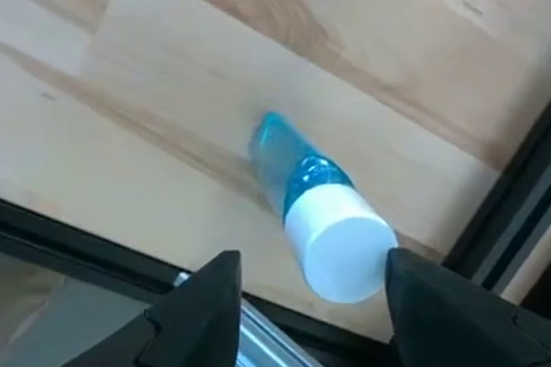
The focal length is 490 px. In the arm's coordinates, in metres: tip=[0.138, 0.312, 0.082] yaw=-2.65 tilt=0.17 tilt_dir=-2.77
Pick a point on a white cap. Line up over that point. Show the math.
White cap: pixel (342, 238)
Where the gripper would land: (324, 274)
Offset right in the picture ≈ 0.003 m
Offset up in the picture ≈ 0.010 m
Picture right, in the arm's axes = (cos(yaw), sin(yaw)) = (cos(-2.65), sin(-2.65)) = (-0.882, -0.472)
Picture up, in the arm's axes = (-sin(yaw), cos(yaw)) = (0.472, -0.882)
Move = offset right · picture right + offset up · picture up = 0.003 · (-0.882, -0.472) + 0.010 · (0.472, -0.882) = (0.002, -0.010) m
Goal = tip + move = (0.138, 0.312) + (0.002, -0.010) = (0.140, 0.302) m
Length of the move = √(0.002² + (-0.010)²) = 0.010 m
Lined up before the move (within 0.02 m)? 0.010 < 0.02, so yes
